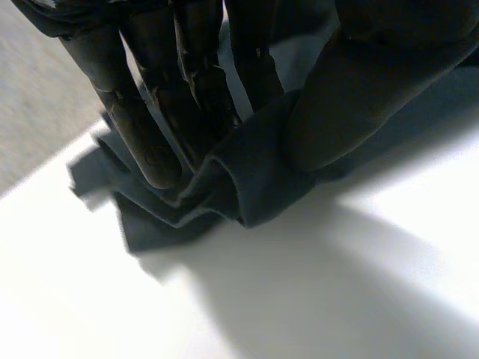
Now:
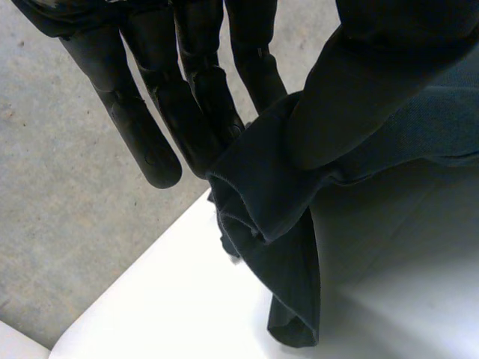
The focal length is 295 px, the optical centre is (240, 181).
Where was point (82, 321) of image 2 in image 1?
out of view
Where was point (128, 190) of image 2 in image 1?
[15, 85]
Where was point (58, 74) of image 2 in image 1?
out of view
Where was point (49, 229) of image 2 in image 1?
out of view
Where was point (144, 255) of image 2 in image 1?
[38, 169]
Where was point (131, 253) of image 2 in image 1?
[21, 166]
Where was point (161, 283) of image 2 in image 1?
[47, 193]
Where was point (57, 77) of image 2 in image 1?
out of view
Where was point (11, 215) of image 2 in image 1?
out of view
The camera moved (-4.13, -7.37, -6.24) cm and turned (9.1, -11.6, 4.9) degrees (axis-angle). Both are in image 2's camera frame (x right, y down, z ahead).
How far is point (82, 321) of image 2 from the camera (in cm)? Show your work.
Same point in image 1: out of view, so can't triangulate
Estimated depth: about 63.9 cm
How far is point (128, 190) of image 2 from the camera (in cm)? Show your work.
Same point in image 1: (15, 85)
Lens distortion: small
With the camera's turn undone = (15, 85) rotated by (-9.1, 11.6, -4.9) degrees = (99, 157)
Shift in y = 157 - 190 = -33 px
Pixels from centre = 157 - 181 = -24 px
Depth = (focal length * move down - pixels from centre * move ahead) / shift = (295 * (-7.37) - (-24) * (-6.24)) / (-33) = (-2174.15 - 149.76) / (-33) = -2323.91 / (-33) = 70.4 cm
